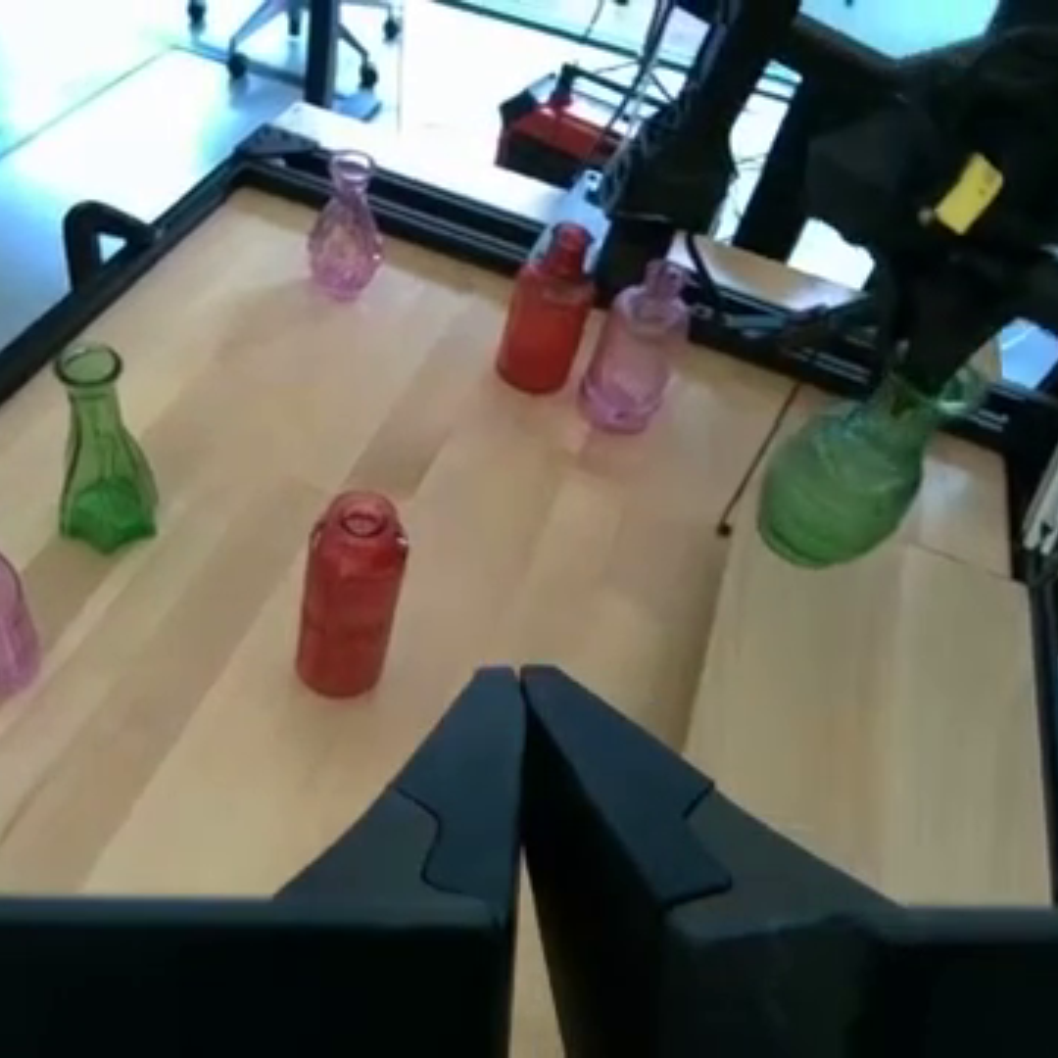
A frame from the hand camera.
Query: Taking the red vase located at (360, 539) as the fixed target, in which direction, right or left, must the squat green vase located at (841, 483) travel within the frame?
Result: left
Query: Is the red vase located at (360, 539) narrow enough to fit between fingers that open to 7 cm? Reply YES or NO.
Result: YES.
